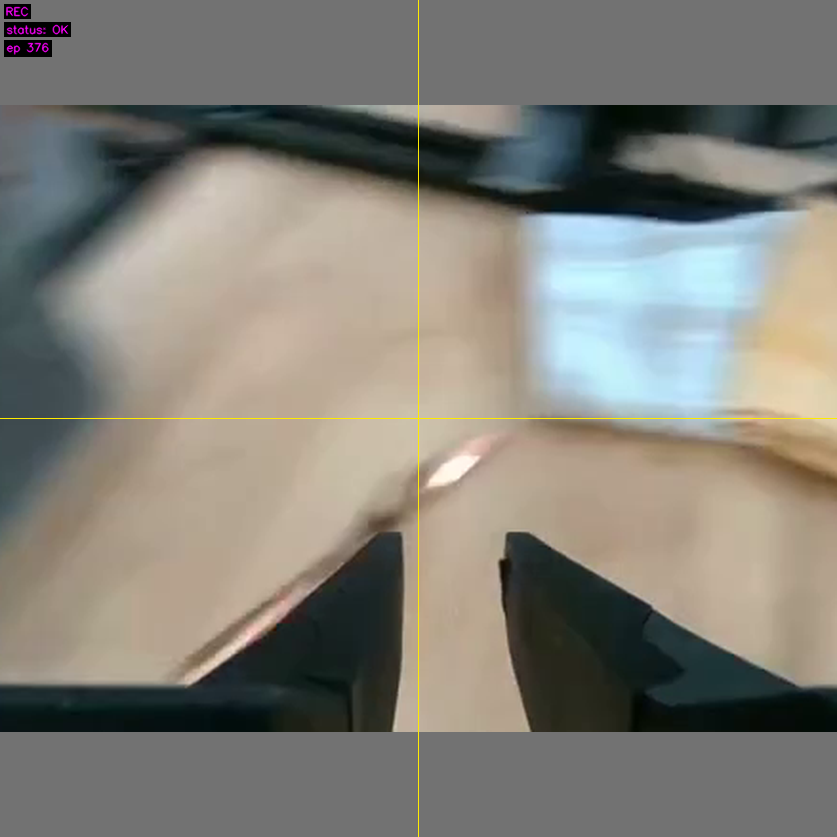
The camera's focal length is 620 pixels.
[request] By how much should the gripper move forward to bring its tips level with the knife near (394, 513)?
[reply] 233 mm.
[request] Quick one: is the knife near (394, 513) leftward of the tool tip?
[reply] Yes.
